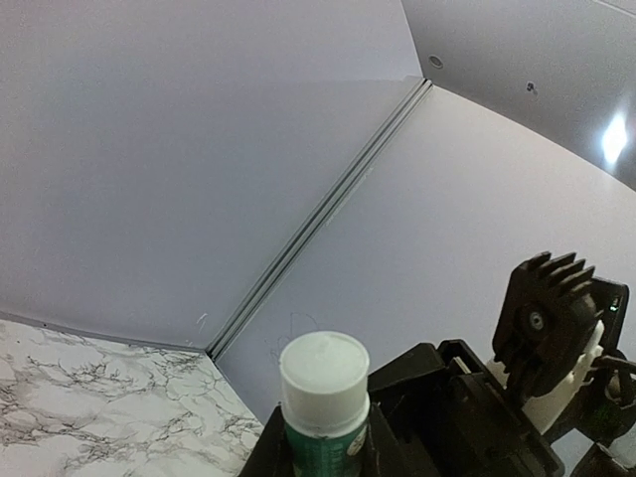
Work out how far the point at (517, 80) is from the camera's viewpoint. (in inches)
approximately 68.4in
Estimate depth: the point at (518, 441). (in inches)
approximately 4.5in
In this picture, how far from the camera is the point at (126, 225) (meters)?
approximately 0.492m
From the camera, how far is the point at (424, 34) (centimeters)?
approximately 193.8cm
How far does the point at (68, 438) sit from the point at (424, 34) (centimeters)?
approximately 258.0cm
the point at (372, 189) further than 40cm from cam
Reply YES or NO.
YES
